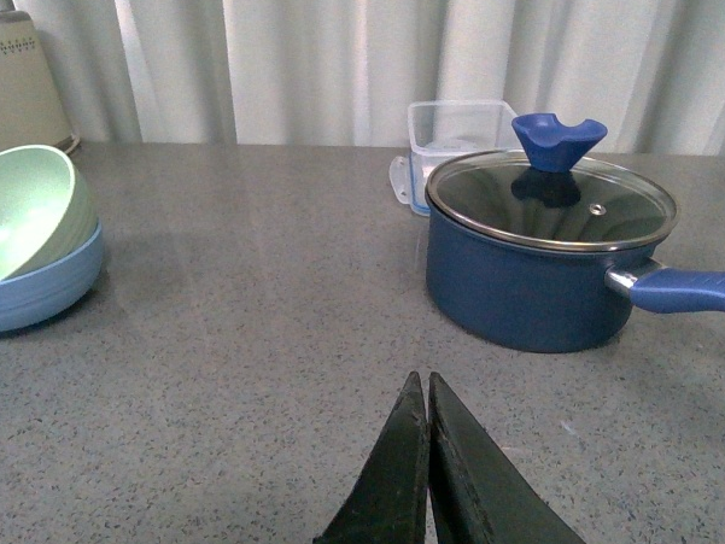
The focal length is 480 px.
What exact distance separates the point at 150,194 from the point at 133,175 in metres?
0.084

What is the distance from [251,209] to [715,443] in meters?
0.449

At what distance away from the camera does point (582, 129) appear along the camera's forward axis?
0.307m

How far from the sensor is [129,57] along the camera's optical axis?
2.197 ft

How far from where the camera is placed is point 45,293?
0.320 metres

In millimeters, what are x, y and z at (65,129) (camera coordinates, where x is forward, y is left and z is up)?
(679, 417, 200)

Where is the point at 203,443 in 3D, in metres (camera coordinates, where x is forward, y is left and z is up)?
(0.263, 0.087, -0.094)

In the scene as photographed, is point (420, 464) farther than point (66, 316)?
No

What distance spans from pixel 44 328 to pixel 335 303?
21.4cm

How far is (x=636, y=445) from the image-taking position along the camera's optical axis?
0.843 ft

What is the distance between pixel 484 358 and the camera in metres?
0.319

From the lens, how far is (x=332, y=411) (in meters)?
0.281

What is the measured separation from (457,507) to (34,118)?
0.734 m

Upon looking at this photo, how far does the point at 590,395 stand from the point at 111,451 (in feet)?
0.912

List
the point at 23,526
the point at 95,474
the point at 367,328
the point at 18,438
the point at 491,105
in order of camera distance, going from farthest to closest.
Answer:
the point at 491,105 → the point at 367,328 → the point at 18,438 → the point at 95,474 → the point at 23,526

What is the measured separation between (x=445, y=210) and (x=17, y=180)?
329 millimetres

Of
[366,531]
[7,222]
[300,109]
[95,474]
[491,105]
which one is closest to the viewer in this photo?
[366,531]

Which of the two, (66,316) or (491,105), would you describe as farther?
(491,105)

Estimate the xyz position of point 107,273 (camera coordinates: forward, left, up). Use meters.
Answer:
(0.418, 0.220, -0.001)

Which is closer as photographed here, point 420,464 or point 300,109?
point 420,464

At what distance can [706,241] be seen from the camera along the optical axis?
46.6 cm

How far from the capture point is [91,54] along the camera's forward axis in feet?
2.257

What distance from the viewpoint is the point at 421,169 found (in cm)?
49.3
